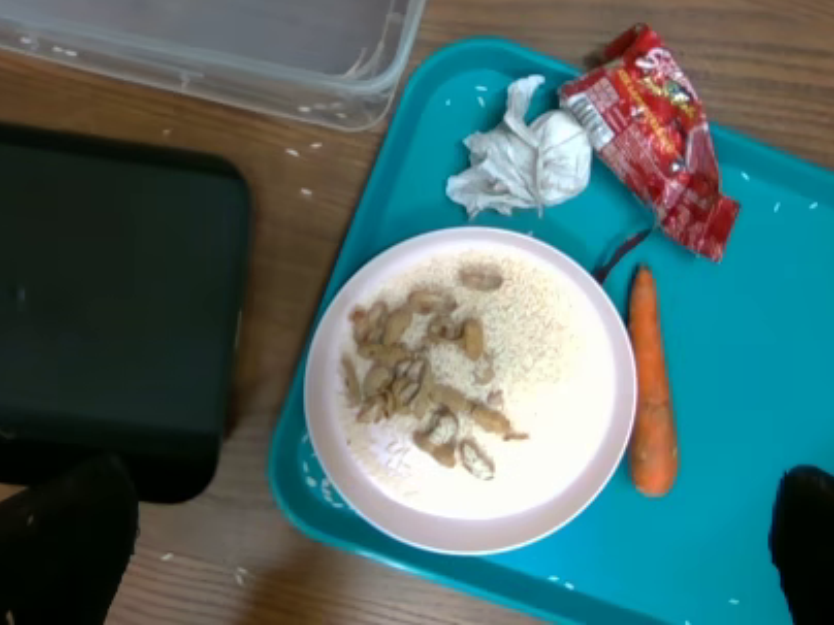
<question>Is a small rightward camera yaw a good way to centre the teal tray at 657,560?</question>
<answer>yes</answer>
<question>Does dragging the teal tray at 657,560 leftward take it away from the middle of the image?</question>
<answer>no</answer>
